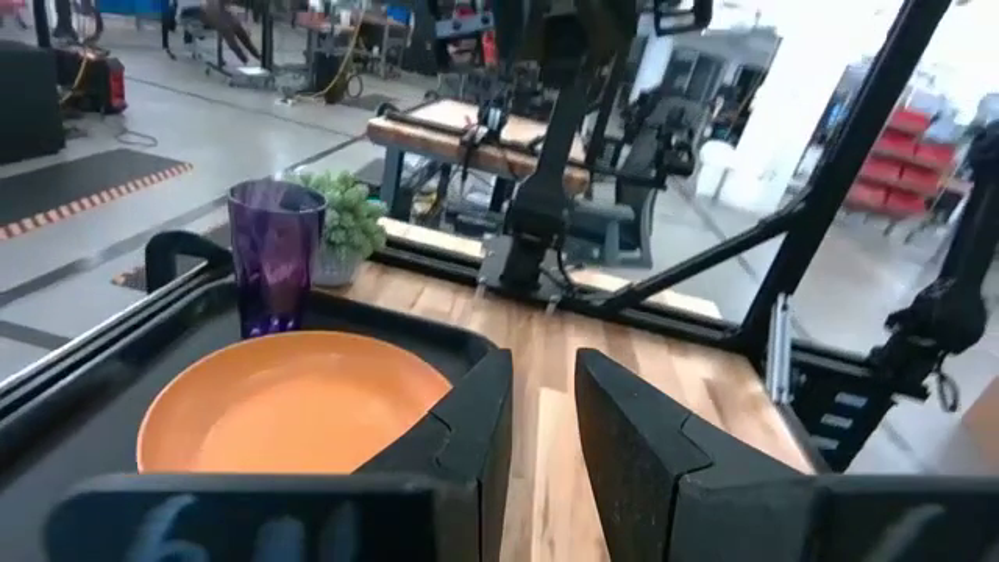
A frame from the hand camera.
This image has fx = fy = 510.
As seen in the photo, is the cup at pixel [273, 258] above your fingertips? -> Yes.
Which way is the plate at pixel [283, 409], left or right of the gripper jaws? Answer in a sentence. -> To bring the tool in line with the plate at pixel [283, 409], nudge it left.
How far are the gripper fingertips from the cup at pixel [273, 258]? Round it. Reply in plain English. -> Straight-line range from the fingertips to the cup at pixel [273, 258]: 44 centimetres.
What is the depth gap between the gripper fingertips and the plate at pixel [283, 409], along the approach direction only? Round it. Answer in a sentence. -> The forward distance from the fingertips along the tool axis to the plate at pixel [283, 409] is 29 centimetres.
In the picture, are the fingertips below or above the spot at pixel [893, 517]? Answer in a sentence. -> The fingertips appear above the spot at pixel [893, 517] in the picture.
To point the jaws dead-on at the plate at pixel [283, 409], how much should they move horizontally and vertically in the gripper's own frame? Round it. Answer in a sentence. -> The sideways and vertical offset from the gripper's axis to the plate at pixel [283, 409] is 21 centimetres left and 21 centimetres down.
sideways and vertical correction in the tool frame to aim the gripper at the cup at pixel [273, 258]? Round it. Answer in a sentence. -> The in-plane displacement from the gripper axis to the cup at pixel [273, 258] amounts to 23 centimetres left and 8 centimetres down.
